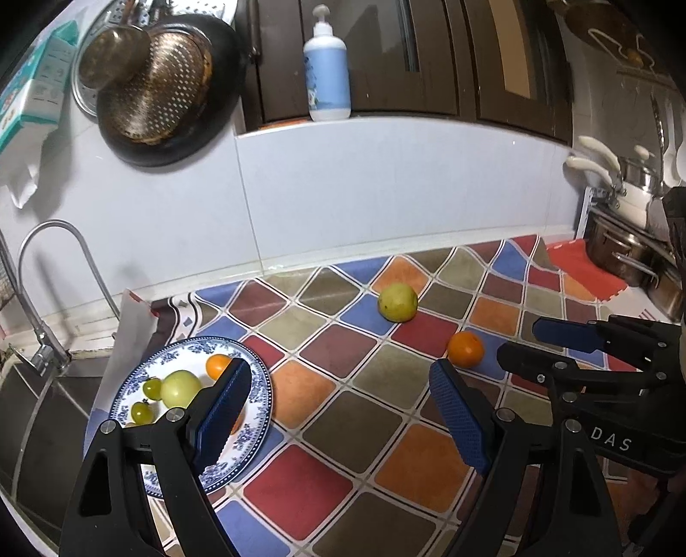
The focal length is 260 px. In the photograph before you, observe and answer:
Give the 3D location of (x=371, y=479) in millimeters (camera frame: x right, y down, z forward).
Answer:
(25, 149, 170)

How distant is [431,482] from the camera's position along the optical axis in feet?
0.52

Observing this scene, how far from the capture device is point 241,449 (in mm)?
187

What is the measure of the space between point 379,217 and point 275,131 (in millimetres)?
192

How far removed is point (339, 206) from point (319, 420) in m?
0.27

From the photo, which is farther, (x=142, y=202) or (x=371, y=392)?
(x=142, y=202)

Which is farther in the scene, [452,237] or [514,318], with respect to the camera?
[452,237]

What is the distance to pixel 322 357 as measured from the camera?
0.29 meters

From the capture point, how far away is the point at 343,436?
0.21 m

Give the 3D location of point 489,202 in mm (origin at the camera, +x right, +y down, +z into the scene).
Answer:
(260, -156, 387)

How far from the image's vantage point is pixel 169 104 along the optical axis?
0.648 feet

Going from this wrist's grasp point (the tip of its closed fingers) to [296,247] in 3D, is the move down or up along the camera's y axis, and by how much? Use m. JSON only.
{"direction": "up", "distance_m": 0.099}

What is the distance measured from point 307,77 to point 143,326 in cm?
42.7

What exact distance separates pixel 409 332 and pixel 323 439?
0.538ft

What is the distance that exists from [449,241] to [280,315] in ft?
0.95

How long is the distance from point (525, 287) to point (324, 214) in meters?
0.34

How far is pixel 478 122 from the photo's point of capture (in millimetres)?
365

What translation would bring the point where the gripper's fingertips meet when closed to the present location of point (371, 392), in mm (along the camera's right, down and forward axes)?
(31, 64, 113)

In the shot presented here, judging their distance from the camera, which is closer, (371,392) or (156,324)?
(371,392)

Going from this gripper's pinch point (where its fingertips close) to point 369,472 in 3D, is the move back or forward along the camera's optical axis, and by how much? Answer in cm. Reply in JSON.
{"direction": "forward", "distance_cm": 4.4}

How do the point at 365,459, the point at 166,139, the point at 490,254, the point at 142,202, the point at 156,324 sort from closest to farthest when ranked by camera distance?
the point at 365,459, the point at 166,139, the point at 142,202, the point at 156,324, the point at 490,254

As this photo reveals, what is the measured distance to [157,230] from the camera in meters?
0.32

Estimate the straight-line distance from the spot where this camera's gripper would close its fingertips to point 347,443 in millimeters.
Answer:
119

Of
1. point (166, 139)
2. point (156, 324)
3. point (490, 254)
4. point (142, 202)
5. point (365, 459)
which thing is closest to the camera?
point (365, 459)

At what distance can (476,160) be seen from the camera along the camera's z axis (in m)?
0.34

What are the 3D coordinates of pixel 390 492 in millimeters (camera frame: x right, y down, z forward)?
(39, 155, 157)

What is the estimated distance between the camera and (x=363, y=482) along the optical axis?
168mm
